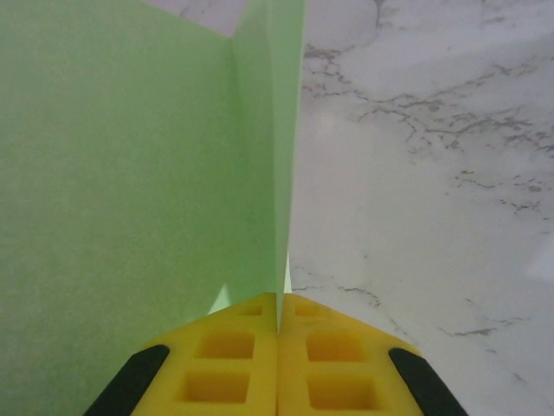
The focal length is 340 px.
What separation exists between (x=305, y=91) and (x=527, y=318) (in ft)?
0.42

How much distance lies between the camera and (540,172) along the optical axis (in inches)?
4.39

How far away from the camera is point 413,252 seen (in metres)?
0.13

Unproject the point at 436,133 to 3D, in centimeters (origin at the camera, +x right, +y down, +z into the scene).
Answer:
(6.2, -2.8, 13.1)

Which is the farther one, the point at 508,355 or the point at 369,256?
the point at 369,256

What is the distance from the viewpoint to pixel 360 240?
142 mm

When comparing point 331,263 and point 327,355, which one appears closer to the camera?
point 327,355

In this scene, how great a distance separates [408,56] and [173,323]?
139 mm

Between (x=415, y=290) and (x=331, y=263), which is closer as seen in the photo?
(x=415, y=290)

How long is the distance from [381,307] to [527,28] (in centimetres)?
11.4

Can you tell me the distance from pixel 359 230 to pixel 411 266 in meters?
0.03

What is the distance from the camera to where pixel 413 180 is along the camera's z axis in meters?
0.13

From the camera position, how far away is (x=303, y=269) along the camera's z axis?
15.6 centimetres

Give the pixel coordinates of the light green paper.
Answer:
[131, 173]

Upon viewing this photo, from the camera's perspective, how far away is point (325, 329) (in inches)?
2.75

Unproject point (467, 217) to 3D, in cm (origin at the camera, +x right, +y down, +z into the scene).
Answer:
(6.9, 0.4, 12.2)

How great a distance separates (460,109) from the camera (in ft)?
0.42

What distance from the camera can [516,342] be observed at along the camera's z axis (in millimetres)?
110
